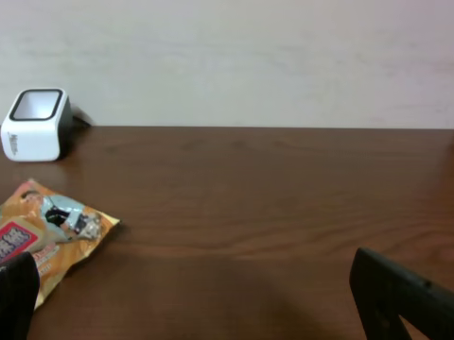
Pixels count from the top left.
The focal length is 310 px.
Does reaching the white barcode scanner with the camera take a longer move than reaching the packet at x=43, y=225? yes
If this photo were rotated a quarter turn clockwise, which part would the white barcode scanner end up in, top or bottom? top
If this photo were converted to a disparity image with closer points shown lighter, which would be darker, the packet at x=43, y=225 or the white barcode scanner? the white barcode scanner
